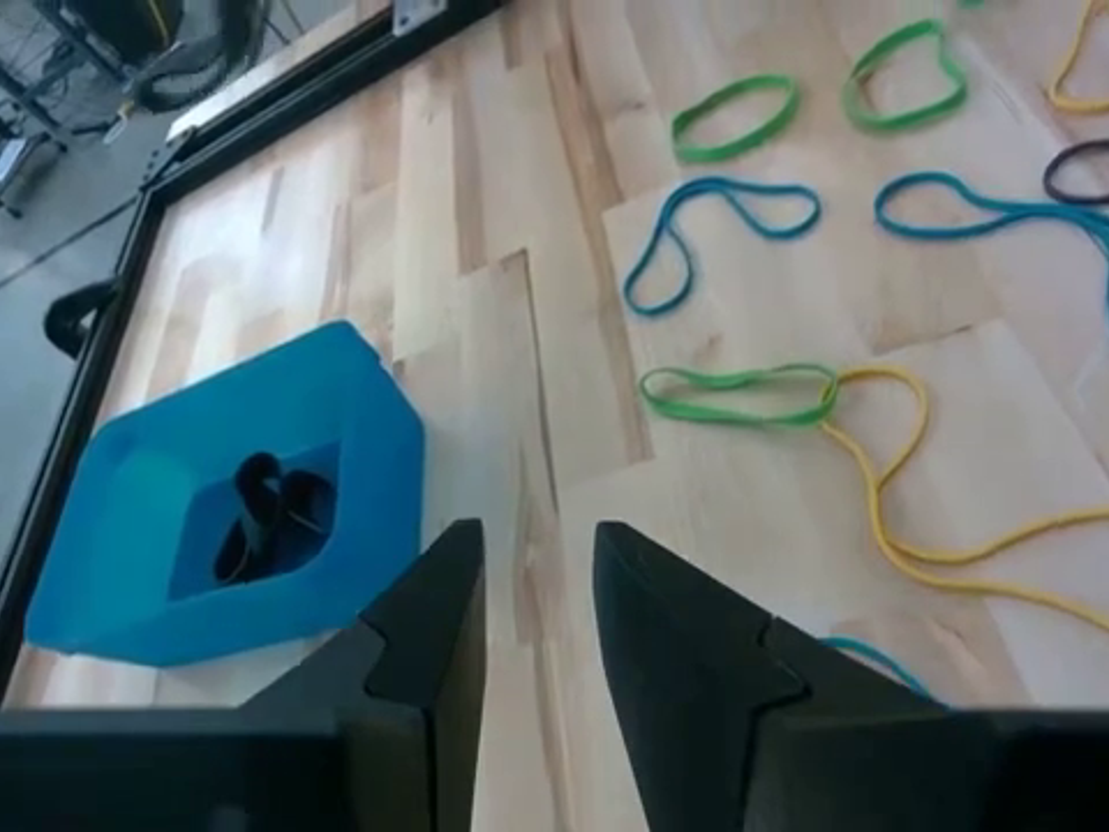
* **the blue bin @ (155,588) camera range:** 40.9 centimetres
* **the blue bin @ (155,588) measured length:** 20.4 centimetres
